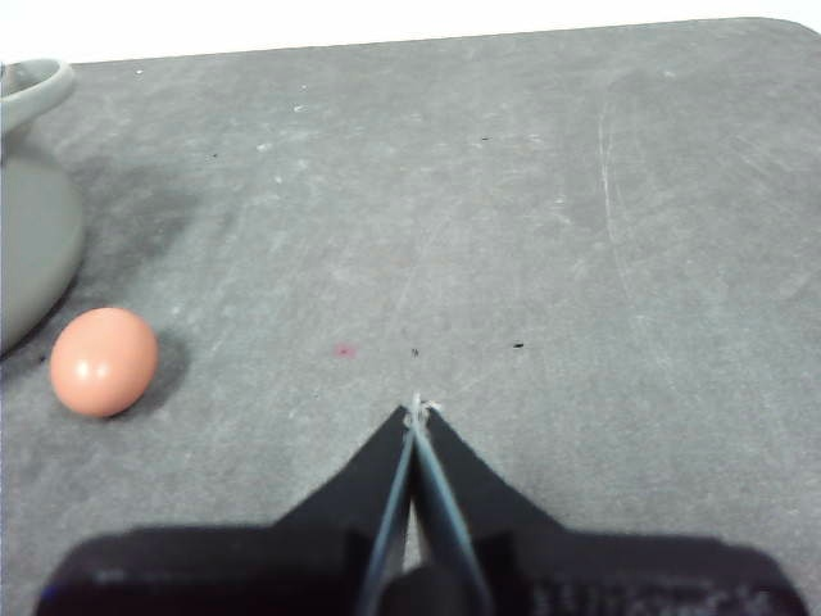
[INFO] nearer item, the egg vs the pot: The egg.
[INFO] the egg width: 44 millimetres.
